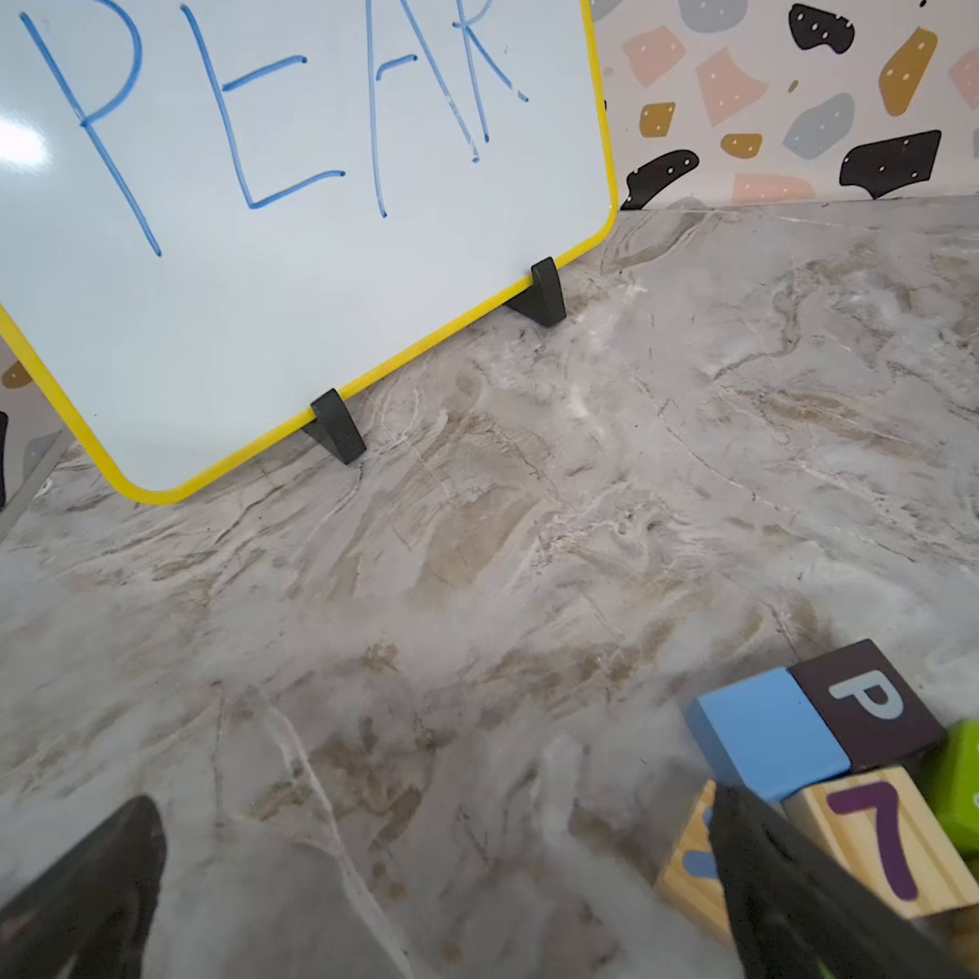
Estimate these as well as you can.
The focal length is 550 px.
In a horizontally flipped, selfie-style version of this photo, is the cube seen at (867, 817) on the right or left?

left

The cube seen at (867, 817) lands on which side, right or left, if the image is flipped side-to-side?

left

